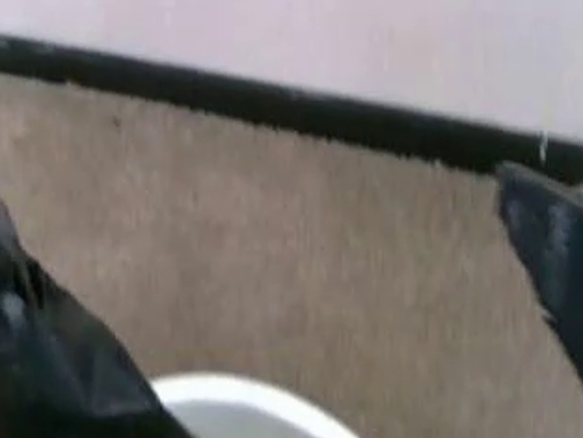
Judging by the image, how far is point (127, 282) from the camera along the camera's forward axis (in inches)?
24.39

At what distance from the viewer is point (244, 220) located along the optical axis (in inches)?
25.37

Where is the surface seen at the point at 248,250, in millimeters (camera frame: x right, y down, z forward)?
(-47, 24, 632)

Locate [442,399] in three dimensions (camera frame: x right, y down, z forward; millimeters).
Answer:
(128, 118, 577)

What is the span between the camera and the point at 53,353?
0.270m

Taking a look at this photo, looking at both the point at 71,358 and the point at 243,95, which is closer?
the point at 71,358

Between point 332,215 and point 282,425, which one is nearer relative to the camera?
point 282,425

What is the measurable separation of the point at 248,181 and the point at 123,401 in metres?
0.391

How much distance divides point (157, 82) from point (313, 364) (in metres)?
0.291

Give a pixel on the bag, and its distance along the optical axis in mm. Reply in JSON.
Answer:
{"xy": [47, 429], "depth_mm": 276}

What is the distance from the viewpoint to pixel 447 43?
556 millimetres

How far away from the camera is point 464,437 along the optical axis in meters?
0.564

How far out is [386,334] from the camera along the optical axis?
0.599 meters

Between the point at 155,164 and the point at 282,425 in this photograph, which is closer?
the point at 282,425

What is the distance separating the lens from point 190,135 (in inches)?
26.92

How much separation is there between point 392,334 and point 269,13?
253 millimetres

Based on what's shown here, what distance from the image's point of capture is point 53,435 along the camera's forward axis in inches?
10.95

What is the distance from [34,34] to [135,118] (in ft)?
0.471
